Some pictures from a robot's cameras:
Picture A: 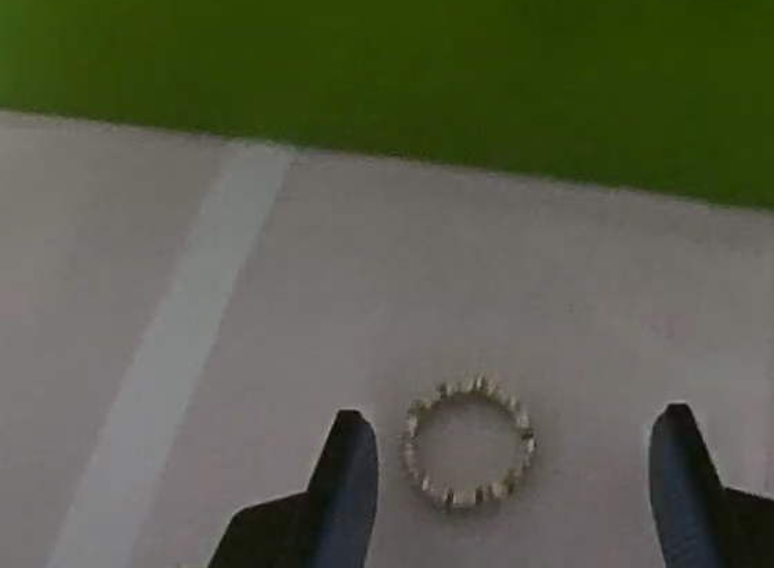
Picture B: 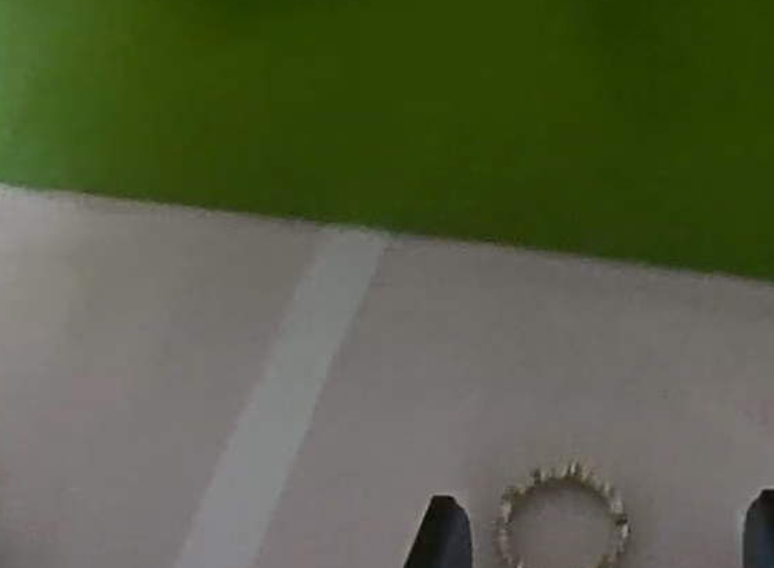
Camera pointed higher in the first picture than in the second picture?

no

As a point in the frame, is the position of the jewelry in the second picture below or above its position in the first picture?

below

